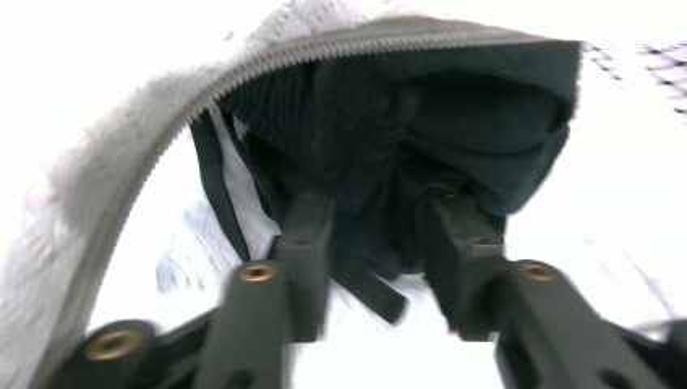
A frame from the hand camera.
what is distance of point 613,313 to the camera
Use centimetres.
Close to 18.3 cm.
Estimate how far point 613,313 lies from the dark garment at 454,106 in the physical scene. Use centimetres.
approx 17.3 cm
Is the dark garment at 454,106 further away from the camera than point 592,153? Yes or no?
no
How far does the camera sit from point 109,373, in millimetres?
50 mm.
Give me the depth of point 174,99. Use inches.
2.9 in or so.
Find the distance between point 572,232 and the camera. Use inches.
Close to 8.0 in.
